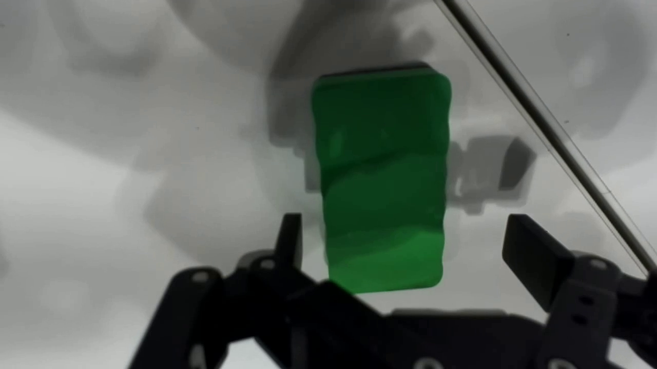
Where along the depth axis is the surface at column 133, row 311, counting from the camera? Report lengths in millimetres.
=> 208 millimetres
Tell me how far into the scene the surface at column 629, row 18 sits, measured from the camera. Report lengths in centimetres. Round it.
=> 16 centimetres
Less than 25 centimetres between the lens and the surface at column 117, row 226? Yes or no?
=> Yes
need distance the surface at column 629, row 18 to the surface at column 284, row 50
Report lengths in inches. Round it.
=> 6 inches
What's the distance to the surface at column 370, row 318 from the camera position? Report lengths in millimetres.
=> 85 millimetres
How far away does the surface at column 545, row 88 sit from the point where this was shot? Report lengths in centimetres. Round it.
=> 17 centimetres
